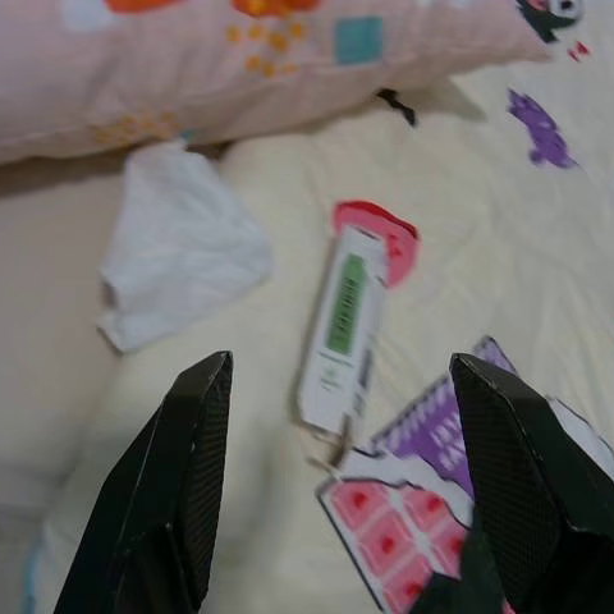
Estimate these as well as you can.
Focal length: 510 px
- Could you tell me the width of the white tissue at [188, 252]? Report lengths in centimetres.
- 9.2 centimetres.
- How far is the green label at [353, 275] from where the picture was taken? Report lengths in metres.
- 0.324 metres.
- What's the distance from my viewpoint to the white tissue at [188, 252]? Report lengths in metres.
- 0.286 metres.
